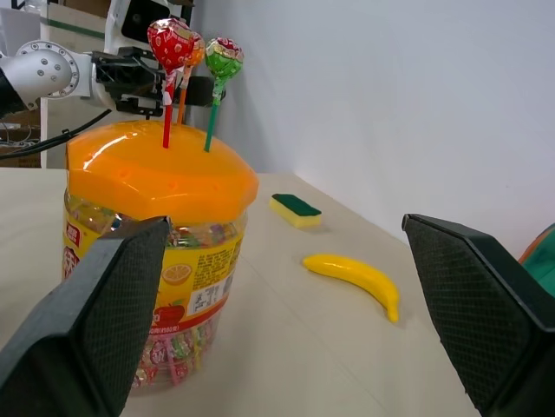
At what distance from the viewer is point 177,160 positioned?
229 millimetres

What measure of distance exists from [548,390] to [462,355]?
0.02 m

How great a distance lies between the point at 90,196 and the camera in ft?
0.71

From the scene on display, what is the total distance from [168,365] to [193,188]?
6.36 inches

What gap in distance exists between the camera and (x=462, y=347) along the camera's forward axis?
2.88 inches

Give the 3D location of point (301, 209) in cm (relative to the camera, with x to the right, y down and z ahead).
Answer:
(6.1, 0.7, 71.1)

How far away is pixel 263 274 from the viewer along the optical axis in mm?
506

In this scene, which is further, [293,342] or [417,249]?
[293,342]

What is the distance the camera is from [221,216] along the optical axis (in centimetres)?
23.9

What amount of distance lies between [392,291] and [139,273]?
18.89 inches

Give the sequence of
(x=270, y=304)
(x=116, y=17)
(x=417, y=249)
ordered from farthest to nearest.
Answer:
(x=270, y=304), (x=116, y=17), (x=417, y=249)

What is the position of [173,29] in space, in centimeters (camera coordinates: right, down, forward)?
(-6.1, -11.0, 21.1)

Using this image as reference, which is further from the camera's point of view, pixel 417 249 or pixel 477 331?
pixel 417 249

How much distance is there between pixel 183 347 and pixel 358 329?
0.25 m

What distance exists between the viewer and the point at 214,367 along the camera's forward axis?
33.6 centimetres

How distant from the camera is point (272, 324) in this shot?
16.14 inches

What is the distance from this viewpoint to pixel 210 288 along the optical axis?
0.26 meters

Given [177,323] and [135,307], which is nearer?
[135,307]

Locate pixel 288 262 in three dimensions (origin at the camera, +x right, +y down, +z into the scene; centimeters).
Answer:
(2.7, 9.0, 55.1)

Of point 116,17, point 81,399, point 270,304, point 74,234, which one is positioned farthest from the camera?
point 270,304

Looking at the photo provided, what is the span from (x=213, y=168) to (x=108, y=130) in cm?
8.0

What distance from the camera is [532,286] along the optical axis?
6.3 cm

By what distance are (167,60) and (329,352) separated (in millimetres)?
343
